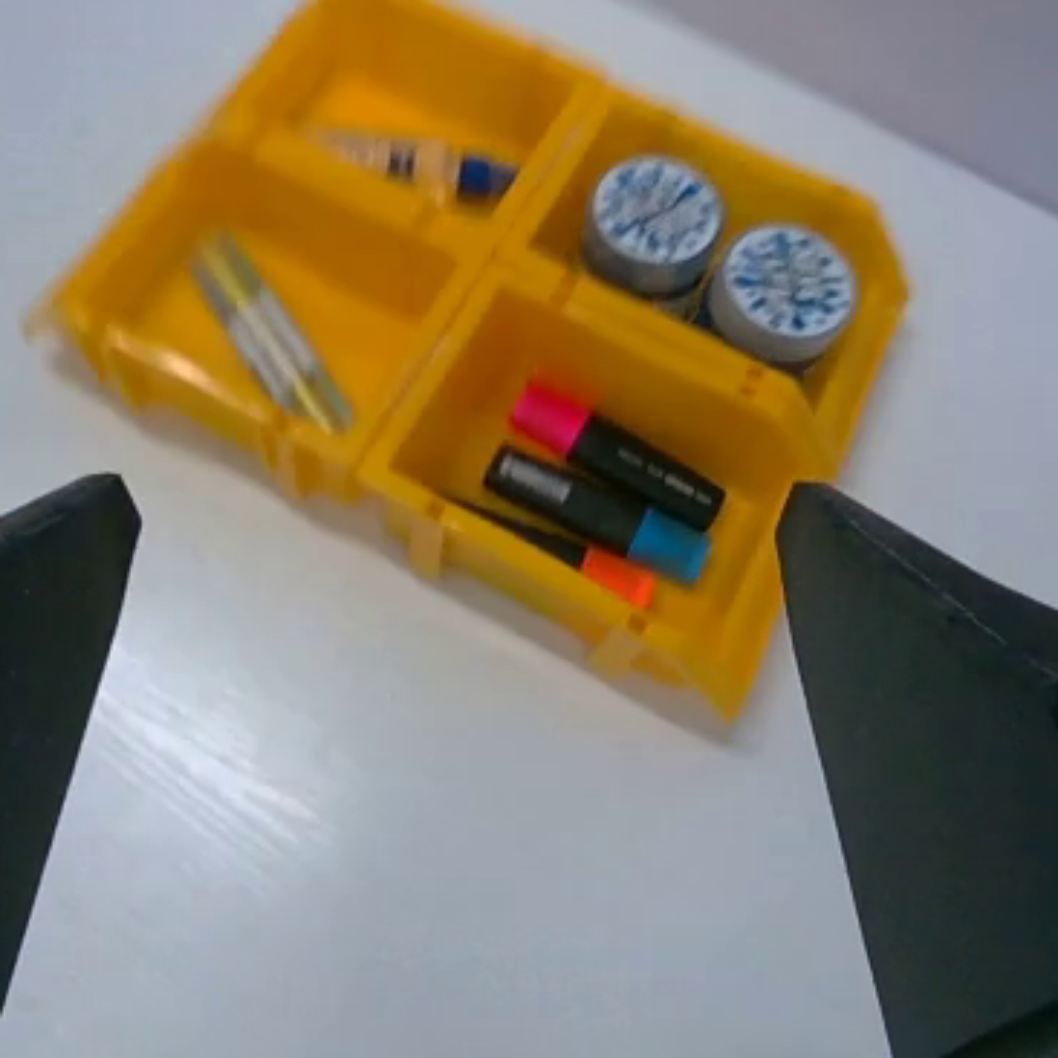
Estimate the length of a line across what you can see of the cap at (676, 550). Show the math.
True size ~ 3.3 cm
Edges: (637, 531), (704, 564)
Size in pixels = sqrt((704 - 637)**2 + (564 - 531)**2) = 75 px
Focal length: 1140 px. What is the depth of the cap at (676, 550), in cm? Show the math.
Distance = focal length * true size / size in pixels = 1140 * 3.3 / 75 = 50.2 cm
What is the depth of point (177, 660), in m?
0.48
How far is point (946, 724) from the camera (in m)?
0.09
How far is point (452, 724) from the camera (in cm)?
47.8
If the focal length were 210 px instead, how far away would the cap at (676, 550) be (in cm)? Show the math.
Distance = focal length * true size / size in pixels = 210 * 3.3 / 75 = 9.2 cm
